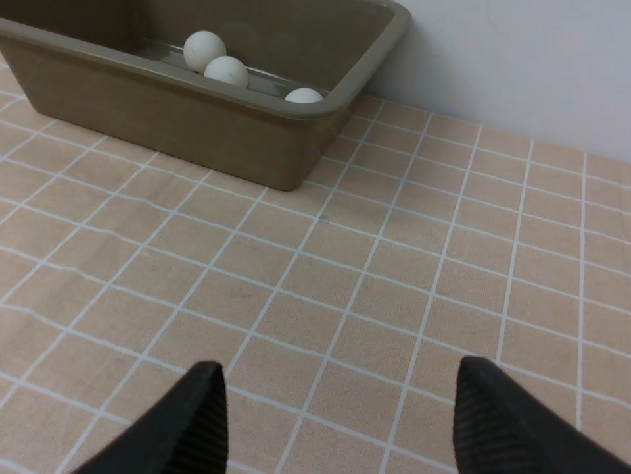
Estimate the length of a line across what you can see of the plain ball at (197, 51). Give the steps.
Actual span ≈ 3.8 cm
Endpoints: (185, 61), (218, 37)
Span in pixels = √((218 − 185)² + (61 − 37)²) = 41 px
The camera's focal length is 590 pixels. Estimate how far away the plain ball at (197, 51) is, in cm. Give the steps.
Distance = focal length × actual span ÷ span in pixels = 590 × 3.8 ÷ 41 = 54.7 cm
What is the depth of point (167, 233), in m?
0.413
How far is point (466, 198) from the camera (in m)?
0.482
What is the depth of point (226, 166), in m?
0.459
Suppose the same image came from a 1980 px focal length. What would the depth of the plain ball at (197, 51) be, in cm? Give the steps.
Distance = focal length × actual span ÷ span in pixels = 1980 × 3.8 ÷ 41 = 183.5 cm
